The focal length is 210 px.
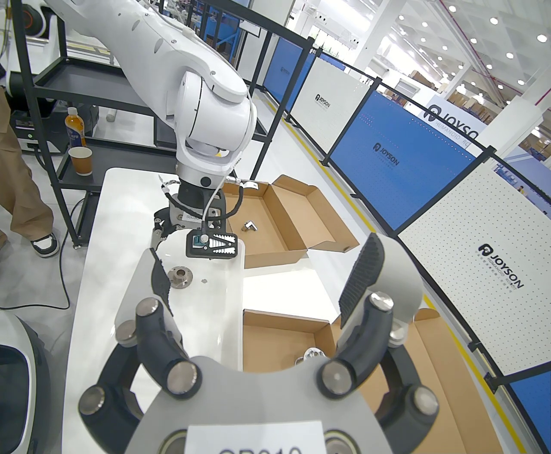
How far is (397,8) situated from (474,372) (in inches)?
181.26

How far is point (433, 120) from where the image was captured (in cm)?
159.8

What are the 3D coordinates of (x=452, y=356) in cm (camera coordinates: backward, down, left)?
(-38.2, 26.6, -35.9)

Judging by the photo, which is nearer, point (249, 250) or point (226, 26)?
point (249, 250)

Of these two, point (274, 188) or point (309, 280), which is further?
point (274, 188)

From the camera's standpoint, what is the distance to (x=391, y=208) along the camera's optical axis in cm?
181.9

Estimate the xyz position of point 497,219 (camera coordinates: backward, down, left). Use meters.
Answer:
(-1.180, -0.027, -1.404)

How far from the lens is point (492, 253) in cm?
119.0

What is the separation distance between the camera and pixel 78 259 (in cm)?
100.3

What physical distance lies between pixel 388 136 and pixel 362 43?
2565mm

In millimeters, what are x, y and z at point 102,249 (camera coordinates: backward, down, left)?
(-412, 55, 354)

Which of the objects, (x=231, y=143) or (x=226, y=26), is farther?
(x=226, y=26)

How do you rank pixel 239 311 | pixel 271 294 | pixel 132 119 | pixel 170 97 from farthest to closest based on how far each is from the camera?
pixel 132 119 → pixel 271 294 → pixel 239 311 → pixel 170 97

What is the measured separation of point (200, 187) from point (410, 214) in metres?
1.887

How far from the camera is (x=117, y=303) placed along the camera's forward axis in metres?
0.366

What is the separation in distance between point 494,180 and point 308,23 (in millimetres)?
4216

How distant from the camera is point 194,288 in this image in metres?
0.445

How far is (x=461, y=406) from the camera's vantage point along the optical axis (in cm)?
33.2

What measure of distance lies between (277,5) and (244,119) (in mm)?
4244

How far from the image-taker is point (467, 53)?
3067 millimetres

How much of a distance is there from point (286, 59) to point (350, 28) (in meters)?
1.692

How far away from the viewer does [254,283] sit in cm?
51.0

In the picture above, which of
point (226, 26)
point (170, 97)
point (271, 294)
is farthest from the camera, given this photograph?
point (226, 26)
